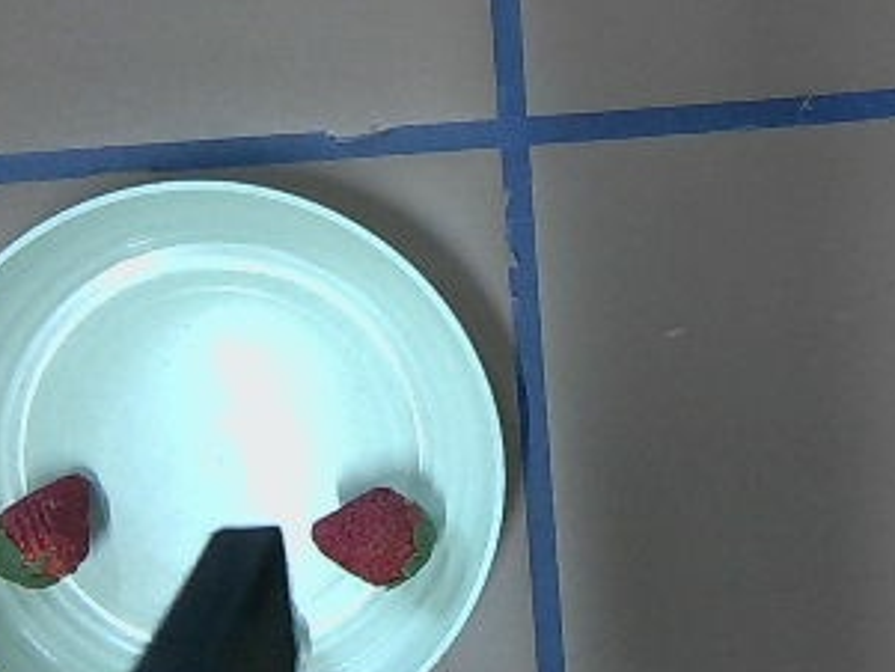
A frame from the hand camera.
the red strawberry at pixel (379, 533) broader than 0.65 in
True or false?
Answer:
true
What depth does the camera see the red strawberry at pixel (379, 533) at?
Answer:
approximately 0.458 m
